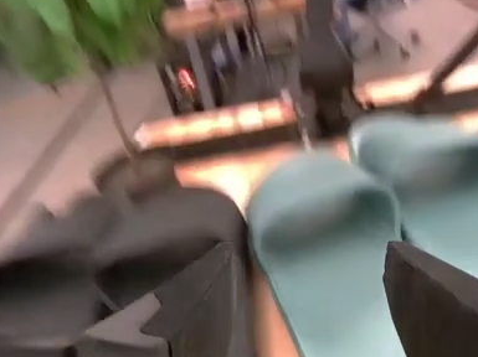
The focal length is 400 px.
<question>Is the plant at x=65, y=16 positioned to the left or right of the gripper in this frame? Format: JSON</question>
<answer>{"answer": "left"}</answer>
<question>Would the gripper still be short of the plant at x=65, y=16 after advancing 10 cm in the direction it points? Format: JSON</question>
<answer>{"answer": true}</answer>
